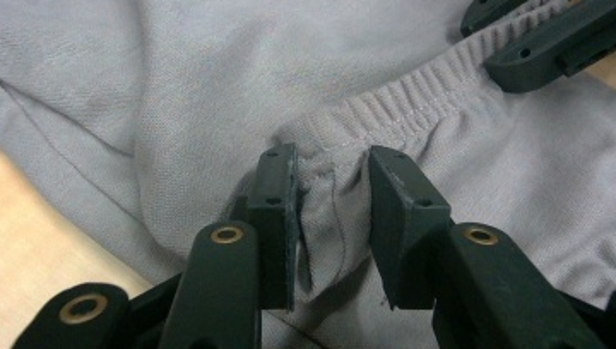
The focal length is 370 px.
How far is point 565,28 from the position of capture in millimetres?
111

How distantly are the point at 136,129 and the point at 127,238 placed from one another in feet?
0.10

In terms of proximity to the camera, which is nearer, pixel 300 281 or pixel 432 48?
pixel 300 281

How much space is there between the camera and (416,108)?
11.3 cm

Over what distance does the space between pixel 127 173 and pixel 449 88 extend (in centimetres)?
10.1

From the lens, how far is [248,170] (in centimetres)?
10.1

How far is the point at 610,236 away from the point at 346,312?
0.08m

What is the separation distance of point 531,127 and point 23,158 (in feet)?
0.51

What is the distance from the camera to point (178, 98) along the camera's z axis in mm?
106

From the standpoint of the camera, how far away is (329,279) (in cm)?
9.1

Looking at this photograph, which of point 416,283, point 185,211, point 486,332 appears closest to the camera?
point 486,332

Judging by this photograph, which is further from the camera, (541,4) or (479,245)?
(541,4)

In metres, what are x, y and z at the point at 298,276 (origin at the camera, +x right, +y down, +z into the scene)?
(-0.002, 0.026, 0.095)

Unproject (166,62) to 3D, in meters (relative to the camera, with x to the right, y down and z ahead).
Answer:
(-0.043, -0.034, 0.110)

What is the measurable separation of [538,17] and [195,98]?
11.0 cm

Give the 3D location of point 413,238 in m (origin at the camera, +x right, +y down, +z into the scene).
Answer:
(0.020, 0.012, 0.073)

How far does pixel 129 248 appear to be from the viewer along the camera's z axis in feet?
0.32

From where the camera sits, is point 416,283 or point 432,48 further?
point 432,48

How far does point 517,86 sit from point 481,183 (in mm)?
35

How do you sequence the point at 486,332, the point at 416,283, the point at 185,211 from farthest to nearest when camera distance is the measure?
the point at 185,211, the point at 416,283, the point at 486,332

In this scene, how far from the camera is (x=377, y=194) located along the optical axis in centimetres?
9.0

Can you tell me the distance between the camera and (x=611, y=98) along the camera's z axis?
13.5 cm

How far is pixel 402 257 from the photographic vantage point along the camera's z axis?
0.07 metres
